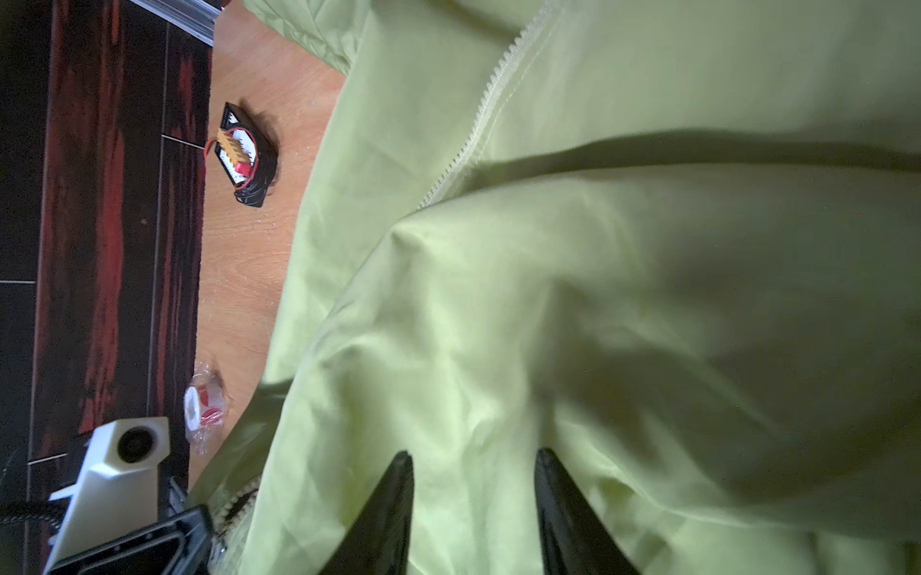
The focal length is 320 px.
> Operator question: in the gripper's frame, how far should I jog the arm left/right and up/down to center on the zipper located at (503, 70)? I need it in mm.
right 16, up 102
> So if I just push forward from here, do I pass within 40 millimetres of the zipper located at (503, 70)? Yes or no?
No.
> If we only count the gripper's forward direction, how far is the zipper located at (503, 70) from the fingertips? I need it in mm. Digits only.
94
